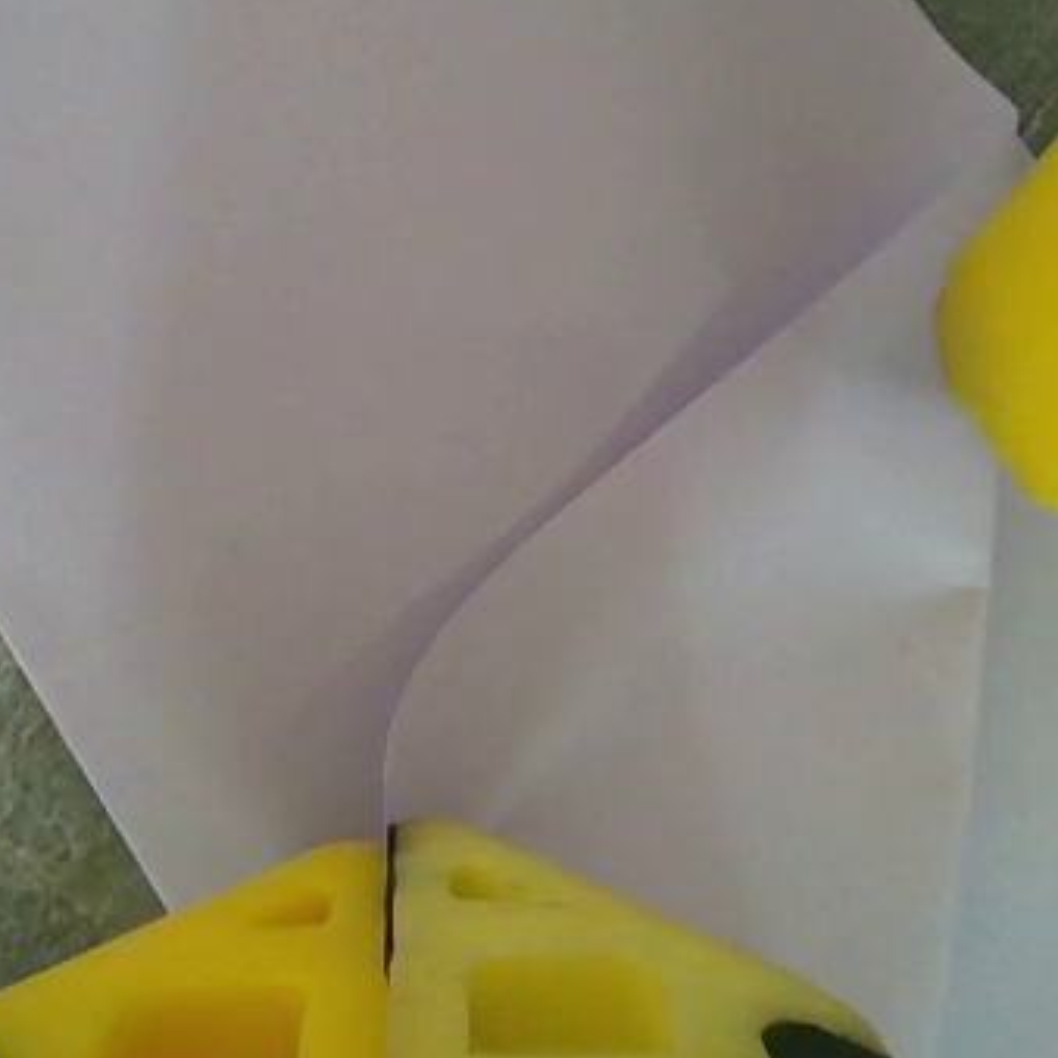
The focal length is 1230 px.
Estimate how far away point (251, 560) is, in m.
0.098
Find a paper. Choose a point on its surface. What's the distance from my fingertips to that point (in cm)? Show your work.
Where the fingertips would meet: pixel (412, 894), depth ≈ 9.4 cm
Paper: pixel (269, 117), depth ≈ 10.4 cm
Ahead = object depth − fingertip depth = 10.4 − 9.4 = 1.0 cm
Right of the fingertips ≈ -1.2 cm
Down from the fingertips ≈ -6.2 cm
Straight-line distance = √(ahead² + right² + down²) = √(1.0² + (-1.2)² + (-6.2)²) = 6.4 cm
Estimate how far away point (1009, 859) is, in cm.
10.2
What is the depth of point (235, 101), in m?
0.104
